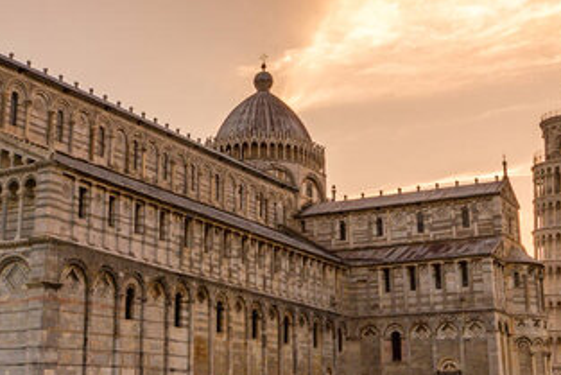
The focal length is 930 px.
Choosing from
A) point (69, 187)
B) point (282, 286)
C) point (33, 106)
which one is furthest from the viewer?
point (282, 286)

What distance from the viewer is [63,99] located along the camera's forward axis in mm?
54299

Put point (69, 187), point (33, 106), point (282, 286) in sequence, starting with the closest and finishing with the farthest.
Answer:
point (69, 187), point (33, 106), point (282, 286)

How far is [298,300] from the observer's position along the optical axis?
6454 centimetres

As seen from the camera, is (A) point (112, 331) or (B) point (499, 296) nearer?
(A) point (112, 331)

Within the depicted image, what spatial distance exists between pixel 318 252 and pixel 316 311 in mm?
4582

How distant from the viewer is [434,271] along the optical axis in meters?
69.7

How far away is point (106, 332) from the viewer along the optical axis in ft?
147

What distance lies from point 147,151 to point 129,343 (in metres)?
17.8

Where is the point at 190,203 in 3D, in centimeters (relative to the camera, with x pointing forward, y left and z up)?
(5740, 553, -99)

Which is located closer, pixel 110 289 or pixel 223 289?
pixel 110 289

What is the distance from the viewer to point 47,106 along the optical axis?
5304 centimetres

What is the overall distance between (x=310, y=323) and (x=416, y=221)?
1396cm

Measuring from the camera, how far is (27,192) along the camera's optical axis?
43360 millimetres

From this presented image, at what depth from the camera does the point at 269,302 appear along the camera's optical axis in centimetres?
6032

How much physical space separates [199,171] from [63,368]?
27.2 m

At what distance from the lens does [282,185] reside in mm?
78198

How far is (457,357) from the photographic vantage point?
221 feet

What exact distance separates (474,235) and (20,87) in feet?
122

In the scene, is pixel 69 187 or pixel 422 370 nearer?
pixel 69 187

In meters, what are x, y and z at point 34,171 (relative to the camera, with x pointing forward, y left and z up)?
(43.10, 11.50, 0.74)

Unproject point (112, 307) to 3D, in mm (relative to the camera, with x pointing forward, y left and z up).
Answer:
(45657, 8255, -5875)

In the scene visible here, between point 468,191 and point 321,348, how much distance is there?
17174 millimetres
